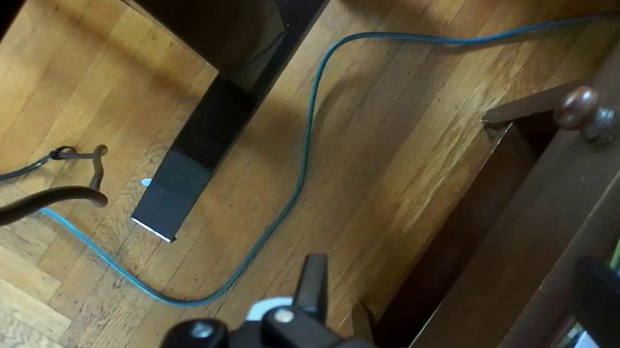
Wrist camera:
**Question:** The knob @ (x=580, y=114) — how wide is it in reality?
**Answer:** Looks like 31 mm.

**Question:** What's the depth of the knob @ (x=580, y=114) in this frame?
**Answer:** 256 mm from the camera.

